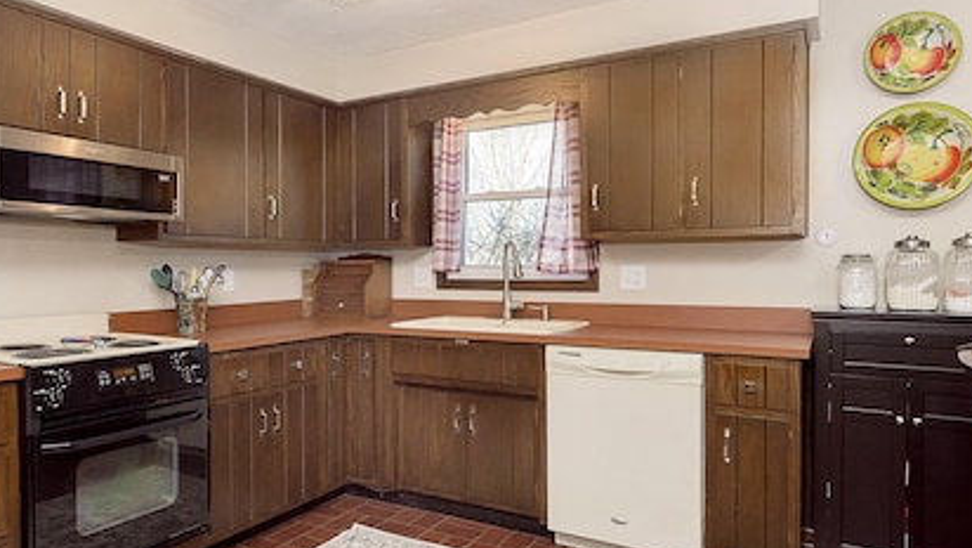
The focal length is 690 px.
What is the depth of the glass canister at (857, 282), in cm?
287.5
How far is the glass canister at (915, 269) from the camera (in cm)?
281.1
